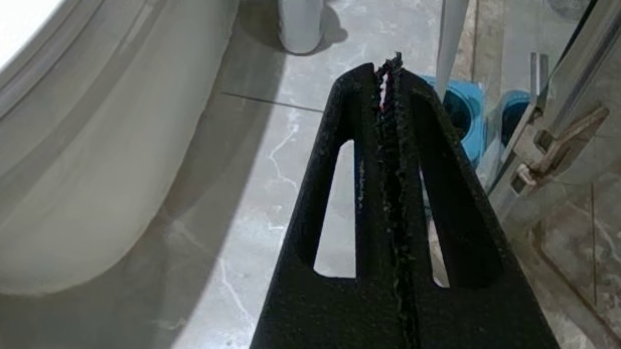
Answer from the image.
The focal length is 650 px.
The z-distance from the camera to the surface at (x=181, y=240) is 751 millimetres.
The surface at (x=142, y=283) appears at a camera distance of 728 millimetres.
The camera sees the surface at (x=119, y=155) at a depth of 653 millimetres.
